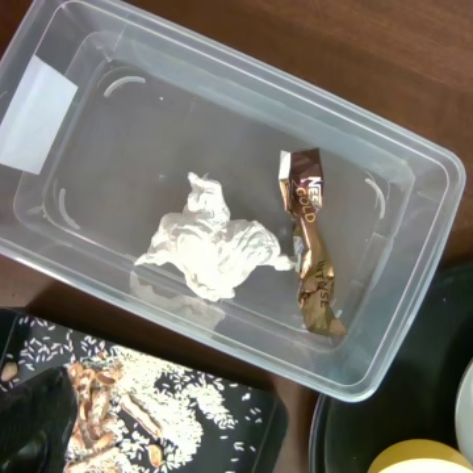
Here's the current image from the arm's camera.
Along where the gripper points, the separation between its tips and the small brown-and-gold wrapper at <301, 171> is 26.4 cm.
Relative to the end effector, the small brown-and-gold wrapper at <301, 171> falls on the right.
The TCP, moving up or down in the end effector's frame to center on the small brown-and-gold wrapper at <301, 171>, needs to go 3.2 cm down.
